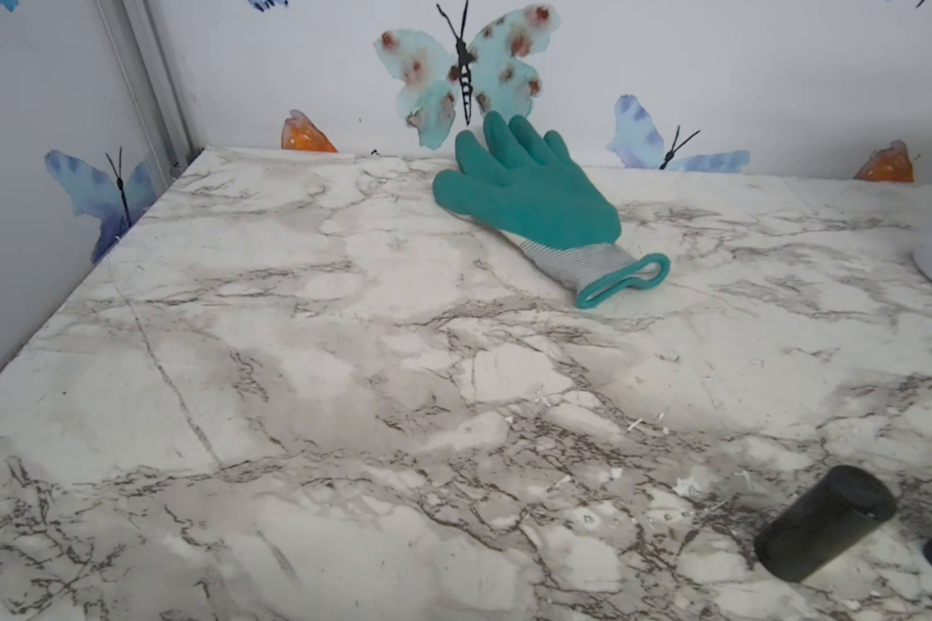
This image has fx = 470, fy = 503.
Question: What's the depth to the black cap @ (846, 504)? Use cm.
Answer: Somewhere near 14.5 cm.

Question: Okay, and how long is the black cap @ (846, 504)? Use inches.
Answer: 1.9 in end to end.

